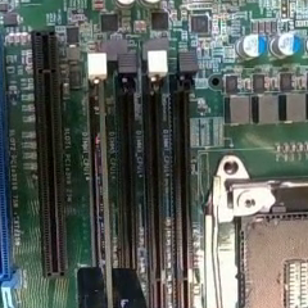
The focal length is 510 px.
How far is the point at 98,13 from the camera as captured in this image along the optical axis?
0.186m

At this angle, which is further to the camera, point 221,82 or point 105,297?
point 221,82

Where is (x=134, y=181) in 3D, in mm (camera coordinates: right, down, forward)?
(-8, 10, 191)

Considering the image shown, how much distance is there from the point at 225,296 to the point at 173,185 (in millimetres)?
48

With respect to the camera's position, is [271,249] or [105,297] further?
[271,249]

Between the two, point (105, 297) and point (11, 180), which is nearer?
point (105, 297)

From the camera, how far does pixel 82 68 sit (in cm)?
18.7

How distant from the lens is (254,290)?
204 millimetres

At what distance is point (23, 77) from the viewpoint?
0.604 feet

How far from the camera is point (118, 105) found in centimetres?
18.7

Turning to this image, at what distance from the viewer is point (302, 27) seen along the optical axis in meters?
0.200

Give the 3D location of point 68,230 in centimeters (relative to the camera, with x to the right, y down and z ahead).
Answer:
(-3.3, 2.9, 19.1)

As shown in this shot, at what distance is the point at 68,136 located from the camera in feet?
0.617

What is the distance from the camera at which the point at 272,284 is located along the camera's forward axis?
0.673 ft

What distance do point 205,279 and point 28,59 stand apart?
108 millimetres

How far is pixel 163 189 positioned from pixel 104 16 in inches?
2.69

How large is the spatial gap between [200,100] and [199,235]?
0.051 metres
